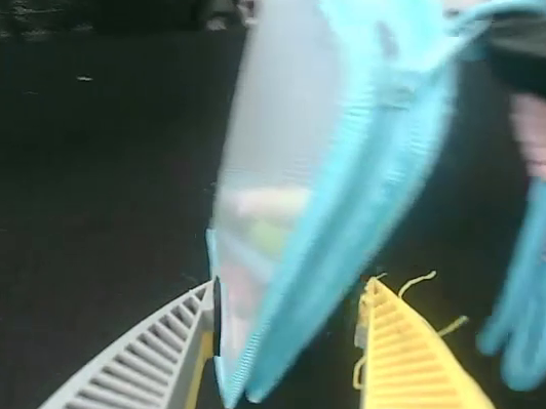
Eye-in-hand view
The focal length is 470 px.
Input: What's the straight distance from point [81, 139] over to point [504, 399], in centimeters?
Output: ~35.7 cm
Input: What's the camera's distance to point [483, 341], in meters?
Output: ~0.292 m
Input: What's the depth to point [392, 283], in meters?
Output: ~0.316 m
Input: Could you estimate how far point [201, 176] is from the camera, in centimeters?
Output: ~36.8 cm
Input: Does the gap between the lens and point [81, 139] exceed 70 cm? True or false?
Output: False
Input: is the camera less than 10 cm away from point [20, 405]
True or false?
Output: False
